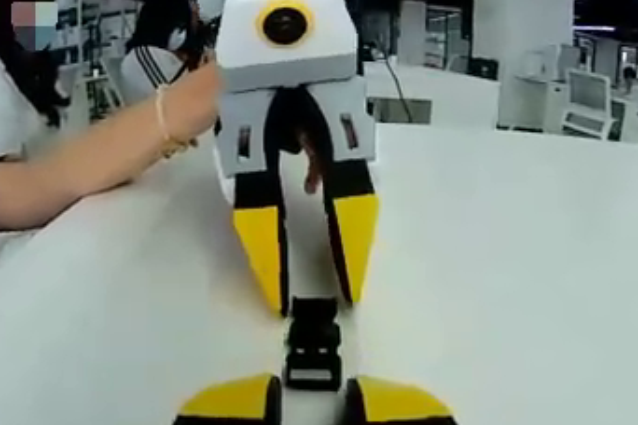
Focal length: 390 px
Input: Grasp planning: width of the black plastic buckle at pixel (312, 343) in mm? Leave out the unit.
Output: 21
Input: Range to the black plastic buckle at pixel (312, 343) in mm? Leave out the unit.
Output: 155
